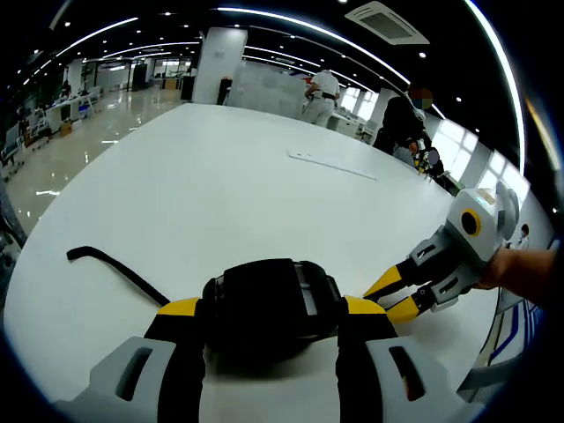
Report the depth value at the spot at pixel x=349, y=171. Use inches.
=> 19.9 in
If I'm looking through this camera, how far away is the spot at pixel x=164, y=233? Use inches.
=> 7.1 in
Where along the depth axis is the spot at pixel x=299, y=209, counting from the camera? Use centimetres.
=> 28.5 cm
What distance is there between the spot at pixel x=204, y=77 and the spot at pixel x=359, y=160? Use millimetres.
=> 4432 mm
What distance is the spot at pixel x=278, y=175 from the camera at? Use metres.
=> 0.353 m
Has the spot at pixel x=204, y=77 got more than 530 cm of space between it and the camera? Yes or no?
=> no
